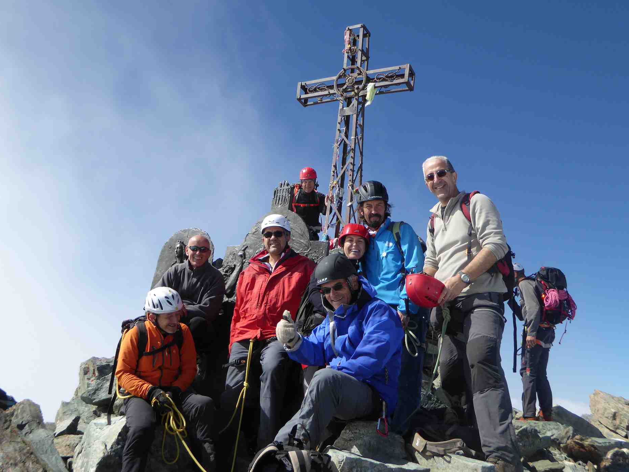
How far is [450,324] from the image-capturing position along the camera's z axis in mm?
5005

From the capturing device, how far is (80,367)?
9.33 m

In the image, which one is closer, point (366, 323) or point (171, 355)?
point (366, 323)

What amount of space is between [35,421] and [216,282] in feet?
11.8

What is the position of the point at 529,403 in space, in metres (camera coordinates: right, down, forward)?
(4.11, 3.21, 9.00)

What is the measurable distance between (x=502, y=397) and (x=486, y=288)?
40.7 inches

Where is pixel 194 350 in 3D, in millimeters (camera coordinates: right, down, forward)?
(-1484, 1407, 5819)

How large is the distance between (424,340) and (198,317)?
311 cm

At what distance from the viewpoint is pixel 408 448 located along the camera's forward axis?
15.7 ft

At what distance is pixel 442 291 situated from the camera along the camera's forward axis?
462cm

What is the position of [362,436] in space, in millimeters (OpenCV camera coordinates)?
(443, 1865, 4384)

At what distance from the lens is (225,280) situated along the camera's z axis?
335 inches

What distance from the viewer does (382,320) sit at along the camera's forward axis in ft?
14.8

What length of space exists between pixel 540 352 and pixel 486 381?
556 centimetres

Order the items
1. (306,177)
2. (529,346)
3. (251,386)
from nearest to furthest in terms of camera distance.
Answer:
(251,386) → (529,346) → (306,177)

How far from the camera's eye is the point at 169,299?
227 inches

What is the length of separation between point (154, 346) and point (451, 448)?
135 inches

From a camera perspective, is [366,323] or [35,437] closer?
[366,323]

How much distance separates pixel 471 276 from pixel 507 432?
4.60ft

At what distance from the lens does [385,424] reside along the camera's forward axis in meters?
4.36

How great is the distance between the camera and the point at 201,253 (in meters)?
7.22

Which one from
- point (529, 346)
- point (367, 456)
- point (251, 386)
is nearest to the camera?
point (367, 456)

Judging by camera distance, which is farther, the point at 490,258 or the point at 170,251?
the point at 170,251
